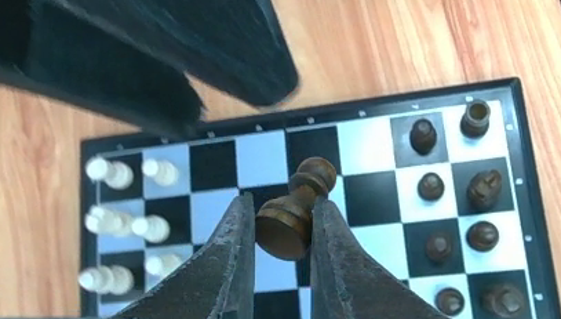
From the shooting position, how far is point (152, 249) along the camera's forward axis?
0.375 meters

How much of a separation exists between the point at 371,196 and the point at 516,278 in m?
0.091

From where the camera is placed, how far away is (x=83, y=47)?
0.143m

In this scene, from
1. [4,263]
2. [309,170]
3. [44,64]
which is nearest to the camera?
[44,64]

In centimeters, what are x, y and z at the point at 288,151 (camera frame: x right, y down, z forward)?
(0.5, -0.5, 36.8)

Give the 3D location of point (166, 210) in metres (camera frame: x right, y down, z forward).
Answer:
(-0.072, 0.032, 0.379)

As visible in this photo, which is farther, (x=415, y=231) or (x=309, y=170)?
(x=415, y=231)

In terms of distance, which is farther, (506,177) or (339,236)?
(506,177)

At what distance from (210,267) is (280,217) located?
4.2 cm

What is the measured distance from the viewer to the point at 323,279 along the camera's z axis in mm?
108

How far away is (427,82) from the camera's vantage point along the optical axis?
14.67 inches

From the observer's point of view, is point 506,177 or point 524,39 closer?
point 506,177

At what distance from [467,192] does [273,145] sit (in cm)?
11.9

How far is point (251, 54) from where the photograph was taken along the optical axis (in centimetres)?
12.5

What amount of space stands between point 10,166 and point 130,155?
104 millimetres

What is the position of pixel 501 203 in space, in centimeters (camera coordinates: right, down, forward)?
(12.4, 2.5, 33.3)

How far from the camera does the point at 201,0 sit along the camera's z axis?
0.118 metres

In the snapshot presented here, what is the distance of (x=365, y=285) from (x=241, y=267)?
0.023 meters

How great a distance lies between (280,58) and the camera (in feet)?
0.432

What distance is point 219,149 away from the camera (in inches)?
14.90

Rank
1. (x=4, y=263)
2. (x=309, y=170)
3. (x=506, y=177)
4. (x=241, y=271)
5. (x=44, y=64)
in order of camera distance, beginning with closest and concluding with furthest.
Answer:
(x=241, y=271) → (x=44, y=64) → (x=309, y=170) → (x=506, y=177) → (x=4, y=263)

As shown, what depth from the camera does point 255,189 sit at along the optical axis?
1.207ft

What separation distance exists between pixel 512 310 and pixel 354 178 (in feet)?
0.367
